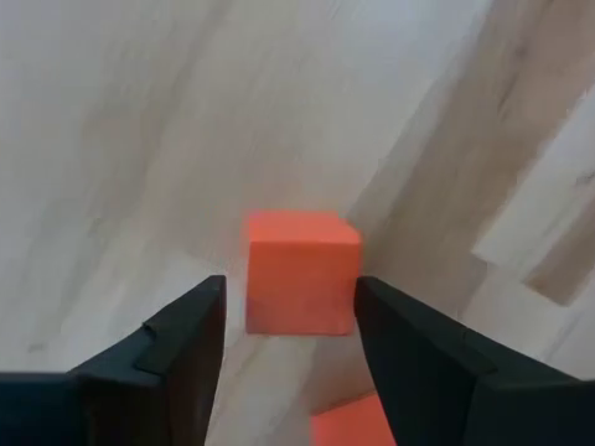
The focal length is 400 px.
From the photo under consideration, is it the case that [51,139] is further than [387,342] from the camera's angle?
Yes

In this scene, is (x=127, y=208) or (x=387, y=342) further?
(x=127, y=208)

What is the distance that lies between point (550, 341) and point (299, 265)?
11.3cm

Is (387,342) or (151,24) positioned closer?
(387,342)

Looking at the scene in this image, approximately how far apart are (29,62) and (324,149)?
9.2cm

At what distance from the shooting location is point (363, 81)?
0.124 meters

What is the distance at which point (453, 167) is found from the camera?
0.134m

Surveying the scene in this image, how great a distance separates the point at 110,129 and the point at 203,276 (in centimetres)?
5.6

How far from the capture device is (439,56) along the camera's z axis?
124mm

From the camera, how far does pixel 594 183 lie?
14.1 cm

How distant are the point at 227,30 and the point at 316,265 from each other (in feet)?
0.238

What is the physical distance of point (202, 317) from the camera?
0.251 feet

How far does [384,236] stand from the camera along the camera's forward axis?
138 millimetres

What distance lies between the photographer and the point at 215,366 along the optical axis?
0.089 meters

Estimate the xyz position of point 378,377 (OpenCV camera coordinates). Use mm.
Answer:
(18, 36, 94)

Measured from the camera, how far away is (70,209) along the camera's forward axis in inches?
4.86

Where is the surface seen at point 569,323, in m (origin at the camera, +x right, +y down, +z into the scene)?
(0.100, 0.037, 0.156)

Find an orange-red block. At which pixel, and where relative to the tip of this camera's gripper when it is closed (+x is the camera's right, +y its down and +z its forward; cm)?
(299, 273), offset (0.0, -0.7, -0.6)
